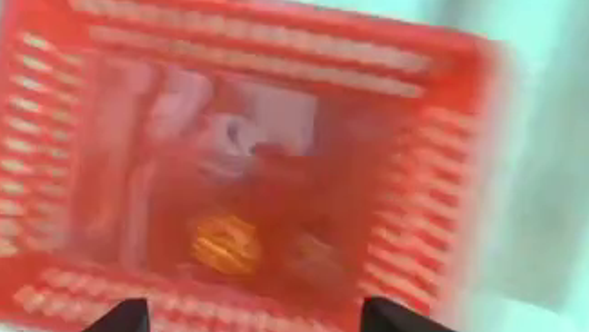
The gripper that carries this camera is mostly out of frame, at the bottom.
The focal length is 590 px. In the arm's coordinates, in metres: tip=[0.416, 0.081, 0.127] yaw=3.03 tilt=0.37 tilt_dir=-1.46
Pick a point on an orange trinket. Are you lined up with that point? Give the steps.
Orange trinket: pixel (225, 244)
Going straight down, the gripper lands at: (262, 267)
Offset right in the picture ≈ -0.015 m
Offset up in the picture ≈ 0.009 m
Picture right, in the arm's axes = (cos(yaw), sin(yaw)) = (cos(3.03), sin(3.03)) = (-0.994, 0.111)
Picture up, in the arm's axes = (-sin(yaw), cos(yaw)) = (-0.111, -0.994)
Move = offset right * picture right + offset up * picture up = -0.015 * (-0.994, 0.111) + 0.009 * (-0.111, -0.994) = (0.014, -0.011) m
New position = tip + move = (0.416, 0.081) + (0.014, -0.011) = (0.430, 0.070) m
Length of the move = sqrt(0.014^2 + (-0.011)^2) = 0.018 m
Lined up (within 0.02 m)? 0.018 < 0.02, so yes
